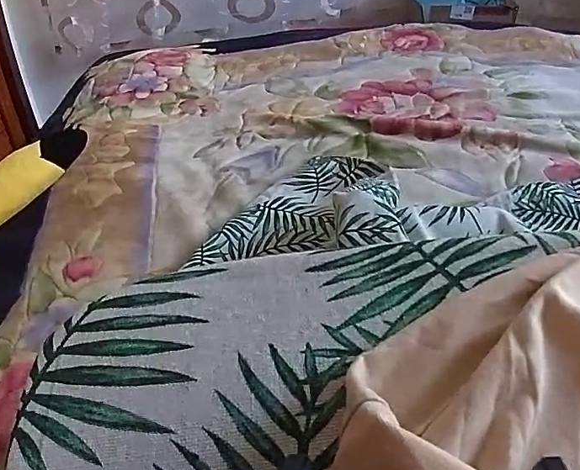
whether pixel (x=547, y=242) is farther from the viewer than pixel (x=164, y=34)
Write 1 for yes and 0 for no. Answer: 0
depth from camera for pixel (x=30, y=49)
Report lengths in cm. Roughly is fine. Leave out the unit. Answer: 166
Range to pixel (x=497, y=263) in cm? Roughly is fine. Leave out the unit. Answer: 16
